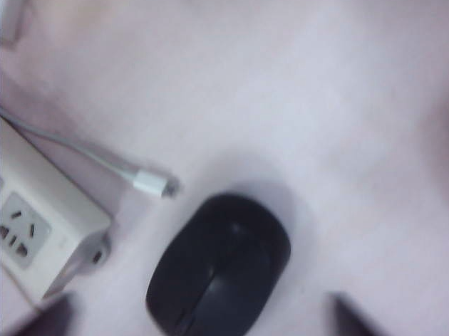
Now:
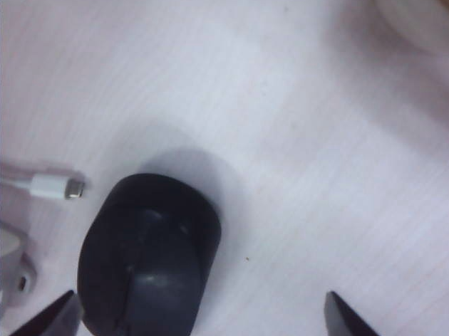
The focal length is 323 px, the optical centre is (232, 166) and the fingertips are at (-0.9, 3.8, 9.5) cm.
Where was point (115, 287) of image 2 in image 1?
[192, 283]
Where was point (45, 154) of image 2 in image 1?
[152, 155]
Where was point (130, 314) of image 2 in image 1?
[199, 310]
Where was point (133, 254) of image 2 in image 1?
[216, 256]
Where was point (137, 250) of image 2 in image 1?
[221, 256]
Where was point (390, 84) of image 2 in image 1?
out of view
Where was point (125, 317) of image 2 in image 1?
[193, 312]
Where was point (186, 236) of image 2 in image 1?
[263, 254]
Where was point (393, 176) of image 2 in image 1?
out of view
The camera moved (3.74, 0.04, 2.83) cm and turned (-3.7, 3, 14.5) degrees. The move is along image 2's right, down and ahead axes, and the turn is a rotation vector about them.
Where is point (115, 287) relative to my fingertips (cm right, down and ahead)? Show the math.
In image 1: (192, 283)
Lens distortion: small
With the camera's turn undone = (192, 283) rotated by (3.7, -3, -14.5) degrees = (204, 269)
Shift in x = 204 - 115 = 89 px
Pixels from centre = 204 - 232 = -28 px
Depth = (focal length * move right - pixels from centre * move ahead) / shift = (323 * 3.74 - (-28) * 2.83) / 89 = (1208.02 - (-79.24)) / 89 = 1287.26 / 89 = 14.5 cm
Right of the camera = (x - centre x) * depth / focal length = (115 - 232) * 14.5 / 323 = -5.3 cm
Down from the camera = (y - centre y) * depth / focal length = (287 - 166) * 14.5 / 323 = 5.4 cm
From the fingertips = (right, down, depth) - fingertips = (-5.3, 5.4, 14.5) - (-0.9, 3.8, 9.5) = (-4.4, 1.6, 5.0) cm
Between the fingers? no
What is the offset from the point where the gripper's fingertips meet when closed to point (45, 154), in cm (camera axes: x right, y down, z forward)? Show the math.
In image 1: (152, 155)
Lens distortion: small
With the camera's turn undone = (152, 155) rotated by (3.7, -3, -14.5) degrees = (131, 157)
Shift in x = 131 - 45 = 86 px
Pixels from centre = 131 - 232 = -101 px
Depth = (focal length * move right - pixels from centre * move ahead) / shift = (323 * 3.74 - (-101) * 2.83) / 86 = (1208.02 - (-285.83)) / 86 = 1493.85 / 86 = 17.4 cm
Right of the camera: about -9.9 cm
Down from the camera: about -0.6 cm
From the fingertips = (right, down, depth) - fingertips = (-9.9, -0.6, 17.4) - (-0.9, 3.8, 9.5) = (-9.0, -4.4, 7.9) cm
Between the fingers? no
